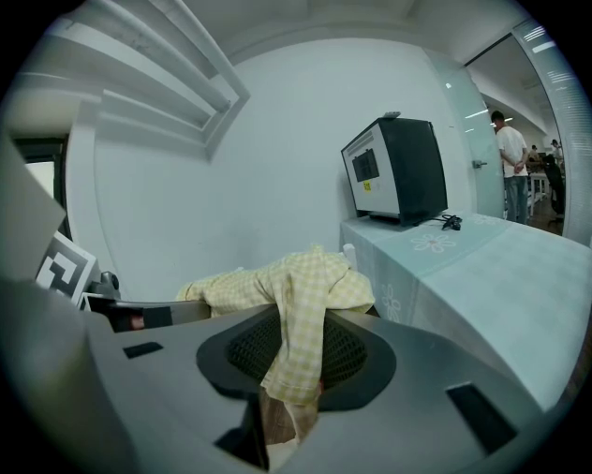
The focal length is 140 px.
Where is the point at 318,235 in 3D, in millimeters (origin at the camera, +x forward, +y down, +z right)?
(1122, -11, 184)

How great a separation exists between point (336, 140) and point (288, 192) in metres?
0.545

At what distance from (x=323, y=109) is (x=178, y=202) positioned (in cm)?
123.3

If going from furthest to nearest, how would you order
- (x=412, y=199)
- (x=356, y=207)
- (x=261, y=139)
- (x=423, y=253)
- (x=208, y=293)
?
(x=261, y=139), (x=356, y=207), (x=412, y=199), (x=423, y=253), (x=208, y=293)

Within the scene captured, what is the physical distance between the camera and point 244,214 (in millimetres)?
1150

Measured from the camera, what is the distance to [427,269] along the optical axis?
0.282 metres

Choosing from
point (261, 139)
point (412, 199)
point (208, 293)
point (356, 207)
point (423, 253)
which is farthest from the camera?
point (261, 139)

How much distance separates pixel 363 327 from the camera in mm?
66

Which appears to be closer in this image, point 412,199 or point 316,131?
point 412,199

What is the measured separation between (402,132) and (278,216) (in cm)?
95.3

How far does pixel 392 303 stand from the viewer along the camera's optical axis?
42.4 cm

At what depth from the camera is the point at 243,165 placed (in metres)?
1.046

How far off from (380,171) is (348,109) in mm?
751

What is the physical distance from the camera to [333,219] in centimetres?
107.4

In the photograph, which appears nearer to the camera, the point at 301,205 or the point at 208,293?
the point at 208,293

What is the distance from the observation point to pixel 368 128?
49.6cm

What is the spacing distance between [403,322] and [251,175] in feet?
4.159

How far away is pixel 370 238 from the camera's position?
1.909 feet

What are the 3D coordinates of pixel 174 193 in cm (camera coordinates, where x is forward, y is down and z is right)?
(71.0, -27.3, -76.4)

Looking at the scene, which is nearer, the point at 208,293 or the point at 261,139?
the point at 208,293

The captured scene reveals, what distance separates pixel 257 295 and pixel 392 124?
0.729 meters

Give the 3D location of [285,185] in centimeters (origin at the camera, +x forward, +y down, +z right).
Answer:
(105.5, -39.5, -8.4)

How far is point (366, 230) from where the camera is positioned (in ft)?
2.251
